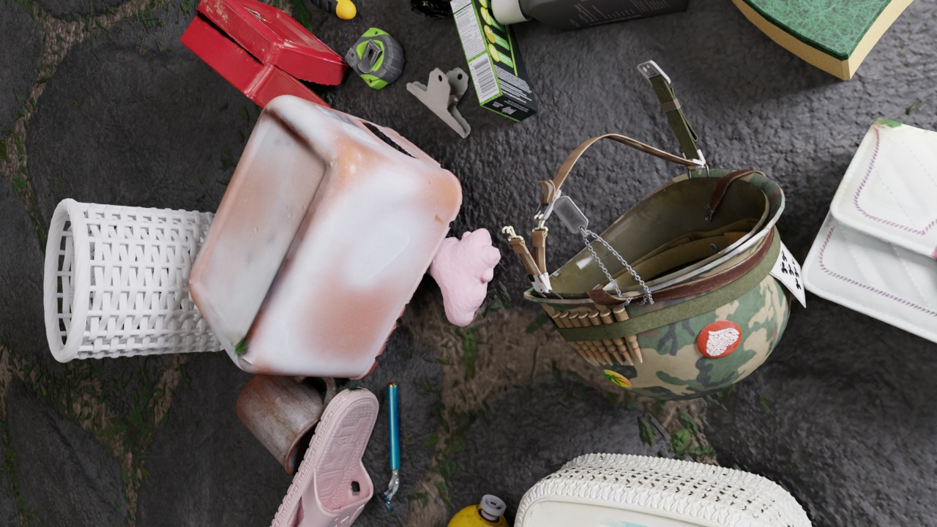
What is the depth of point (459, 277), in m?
0.672
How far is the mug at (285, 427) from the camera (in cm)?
80.0
